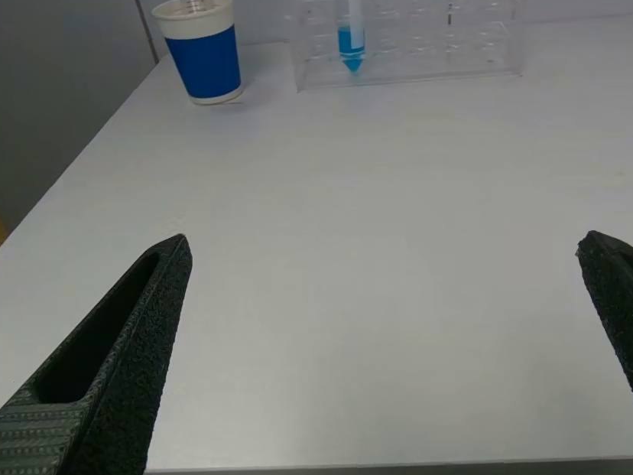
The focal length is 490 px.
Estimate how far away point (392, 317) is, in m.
0.278
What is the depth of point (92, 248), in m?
0.352
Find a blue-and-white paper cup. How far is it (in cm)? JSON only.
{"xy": [199, 34], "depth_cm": 46.4}
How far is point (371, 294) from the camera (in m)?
0.294
